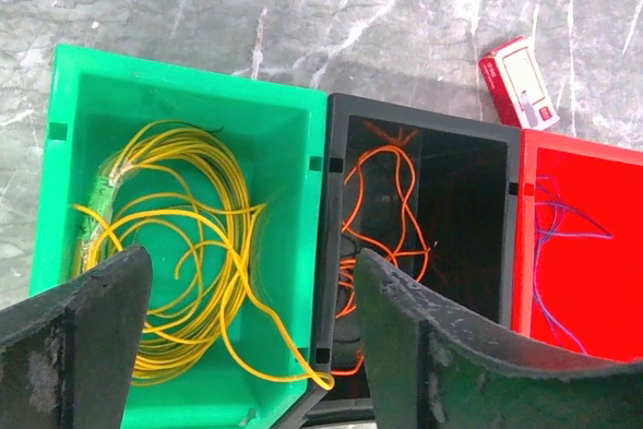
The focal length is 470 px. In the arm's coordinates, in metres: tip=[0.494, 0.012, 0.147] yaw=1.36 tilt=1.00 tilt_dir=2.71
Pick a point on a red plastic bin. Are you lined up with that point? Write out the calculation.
Red plastic bin: at (597, 272)
Spot straight below the gripper: (185, 245)
Gap right in the image ≈ 0.281 m
Gap up in the image ≈ -0.018 m
Image right, in the arm's axes = (cos(yaw), sin(yaw)) = (cos(1.36), sin(1.36)) = (0.209, 0.978)
Image up, in the arm's axes = (-sin(yaw), cos(yaw)) = (-0.978, 0.209)
Move = gap right * image right + gap up * image up = 0.281 * (0.209, 0.978) + (-0.018) * (-0.978, 0.209) = (0.076, 0.271) m
Target = tip + move = (0.494, 0.012) + (0.076, 0.271) = (0.570, 0.283) m
Distance to move = sqrt(0.076^2 + 0.271^2) = 0.281 m
Lined up (within 0.02 m)? 0.281 >= 0.02, so no
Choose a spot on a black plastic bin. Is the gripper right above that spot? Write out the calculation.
Black plastic bin: at (463, 150)
Spot straight below the gripper: (185, 245)
Gap right in the image ≈ 0.157 m
Gap up in the image ≈ 0.058 m
Image right, in the arm's axes = (cos(yaw), sin(yaw)) = (cos(1.36), sin(1.36)) = (0.209, 0.978)
Image up, in the arm's axes = (-sin(yaw), cos(yaw)) = (-0.978, 0.209)
Move = gap right * image right + gap up * image up = 0.157 * (0.209, 0.978) + 0.058 * (-0.978, 0.209) = (-0.024, 0.166) m
Target = tip + move = (0.494, 0.012) + (-0.024, 0.166) = (0.470, 0.178) m
Distance to move = sqrt((-0.024)^2 + 0.166^2) = 0.168 m
Lined up (within 0.02 m)? 0.168 >= 0.02, so no
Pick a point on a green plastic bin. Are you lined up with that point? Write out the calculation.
Green plastic bin: at (116, 92)
Spot straight below the gripper: (185, 245)
Gap right in the image ≈ -0.041 m
Gap up in the image ≈ 0.068 m
Image right, in the arm's axes = (cos(yaw), sin(yaw)) = (cos(1.36), sin(1.36)) = (0.209, 0.978)
Image up, in the arm's axes = (-sin(yaw), cos(yaw)) = (-0.978, 0.209)
Move = gap right * image right + gap up * image up = -0.041 * (0.209, 0.978) + 0.068 * (-0.978, 0.209) = (-0.075, -0.026) m
Target = tip + move = (0.494, 0.012) + (-0.075, -0.026) = (0.419, -0.014) m
Distance to move = sqrt((-0.075)^2 + (-0.026)^2) = 0.079 m
Lined up (within 0.02 m)? 0.079 >= 0.02, so no
